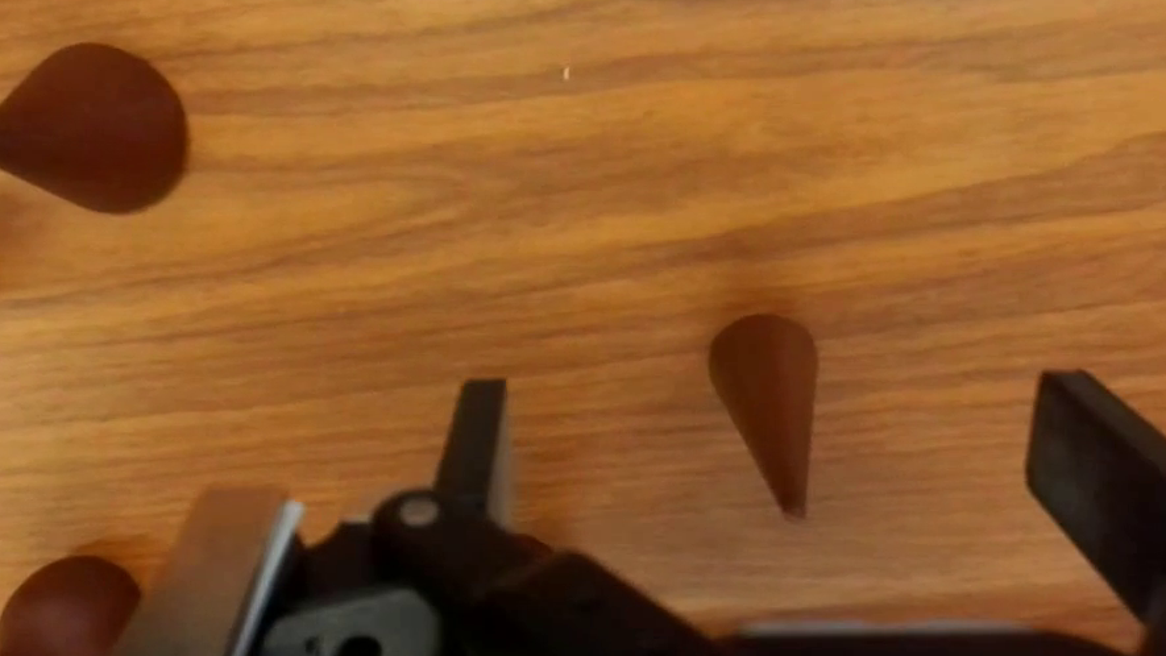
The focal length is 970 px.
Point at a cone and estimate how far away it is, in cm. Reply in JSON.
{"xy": [87, 132], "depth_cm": 20.6}
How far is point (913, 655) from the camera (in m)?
0.090
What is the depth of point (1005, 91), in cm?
20.5
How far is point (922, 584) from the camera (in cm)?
23.5
